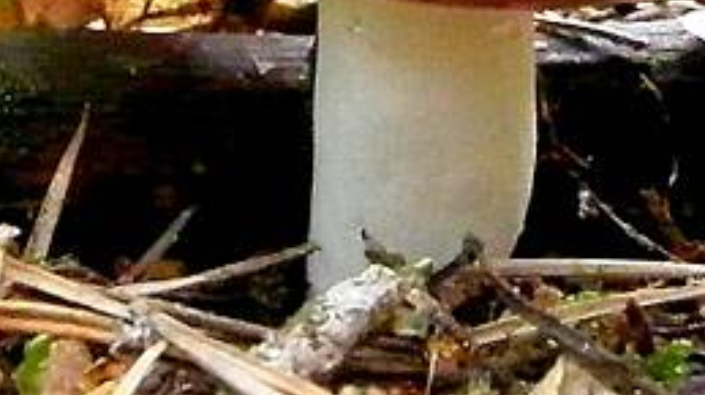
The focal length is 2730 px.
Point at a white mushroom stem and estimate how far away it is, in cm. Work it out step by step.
Position in the image: (417, 129)
Endpoints: (398, 251), (439, 6)
Apparent size = √((439 − 398)² + (251 − 6)²) = 248 px
Real size ≈ 2.5 cm
Depth = focal length × real size ÷ apparent size = 2730 × 2.5 ÷ 248 = 27.5 cm
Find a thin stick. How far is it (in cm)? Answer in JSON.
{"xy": [703, 276], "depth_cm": 28.0}
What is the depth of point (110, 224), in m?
0.292
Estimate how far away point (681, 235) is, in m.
0.299
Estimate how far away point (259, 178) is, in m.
0.294
